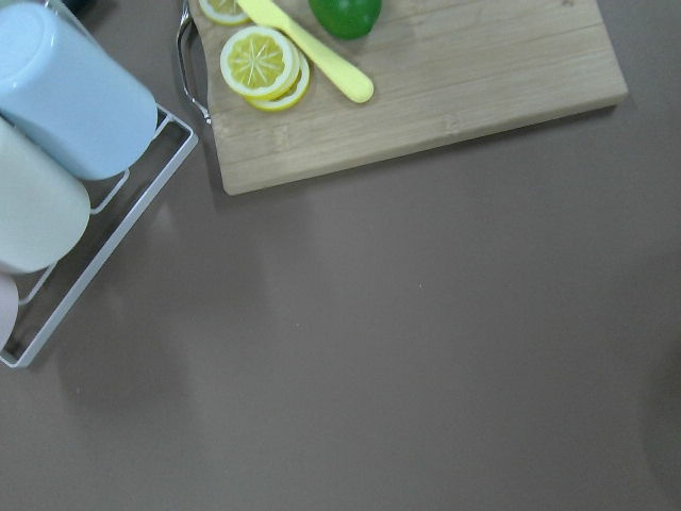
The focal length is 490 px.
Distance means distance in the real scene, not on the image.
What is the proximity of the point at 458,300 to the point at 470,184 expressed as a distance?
94mm

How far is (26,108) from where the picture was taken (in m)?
0.27

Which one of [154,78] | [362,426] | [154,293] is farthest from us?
[154,78]

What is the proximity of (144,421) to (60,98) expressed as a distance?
9.28 inches

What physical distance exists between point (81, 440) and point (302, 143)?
0.28 metres

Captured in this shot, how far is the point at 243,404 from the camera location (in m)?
0.38

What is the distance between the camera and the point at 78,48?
26.9 centimetres

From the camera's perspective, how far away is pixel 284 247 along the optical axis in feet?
1.30

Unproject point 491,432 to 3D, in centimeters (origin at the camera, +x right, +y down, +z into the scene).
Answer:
(11.1, 12.8, 36.5)

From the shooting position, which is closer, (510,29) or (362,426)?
(362,426)

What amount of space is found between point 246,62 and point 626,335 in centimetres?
35.9

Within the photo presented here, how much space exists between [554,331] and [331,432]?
0.608 feet

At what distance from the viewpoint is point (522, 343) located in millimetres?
375

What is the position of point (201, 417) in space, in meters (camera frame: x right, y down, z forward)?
(-0.105, 0.121, 0.374)

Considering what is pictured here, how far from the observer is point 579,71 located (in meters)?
0.40

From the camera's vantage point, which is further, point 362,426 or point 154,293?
point 154,293

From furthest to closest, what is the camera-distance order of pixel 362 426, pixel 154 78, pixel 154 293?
pixel 154 78 → pixel 154 293 → pixel 362 426

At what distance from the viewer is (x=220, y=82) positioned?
1.320 ft

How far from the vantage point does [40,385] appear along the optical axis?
1.257 feet

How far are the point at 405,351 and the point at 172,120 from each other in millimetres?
265

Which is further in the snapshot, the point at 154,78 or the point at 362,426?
the point at 154,78

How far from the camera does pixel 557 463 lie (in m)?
0.36

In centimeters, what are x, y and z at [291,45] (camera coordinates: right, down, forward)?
(-3.9, -16.8, 39.0)
